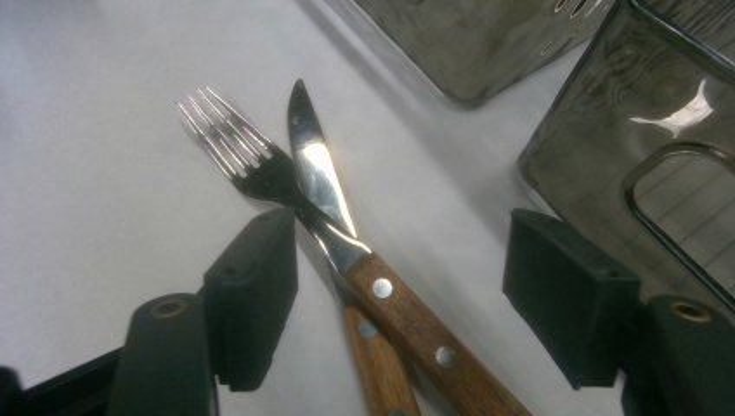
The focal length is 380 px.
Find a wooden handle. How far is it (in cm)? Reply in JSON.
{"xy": [479, 394], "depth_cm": 10.8}
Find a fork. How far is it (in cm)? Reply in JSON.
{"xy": [252, 160], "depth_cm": 15.9}
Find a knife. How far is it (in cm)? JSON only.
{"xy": [383, 375], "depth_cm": 11.4}
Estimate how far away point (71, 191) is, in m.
0.15
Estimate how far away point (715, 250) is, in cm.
9.6
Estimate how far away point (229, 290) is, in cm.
6.5
